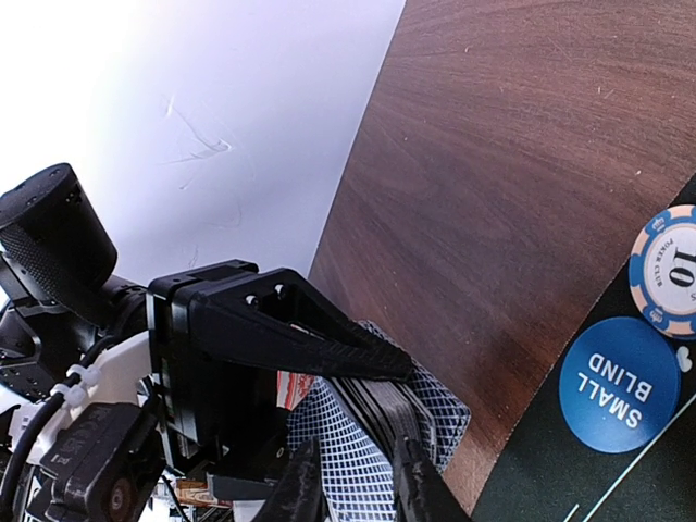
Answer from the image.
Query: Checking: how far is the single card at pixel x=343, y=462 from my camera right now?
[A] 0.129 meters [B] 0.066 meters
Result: A
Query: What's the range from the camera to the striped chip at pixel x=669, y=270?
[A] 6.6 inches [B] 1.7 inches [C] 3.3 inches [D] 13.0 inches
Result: C
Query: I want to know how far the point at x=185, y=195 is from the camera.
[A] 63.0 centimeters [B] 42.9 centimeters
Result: B
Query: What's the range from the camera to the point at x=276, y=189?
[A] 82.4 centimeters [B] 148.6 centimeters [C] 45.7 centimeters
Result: C
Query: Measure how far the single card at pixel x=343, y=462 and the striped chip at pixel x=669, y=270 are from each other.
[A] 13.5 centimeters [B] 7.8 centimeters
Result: A
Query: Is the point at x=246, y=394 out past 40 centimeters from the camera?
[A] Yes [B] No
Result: B
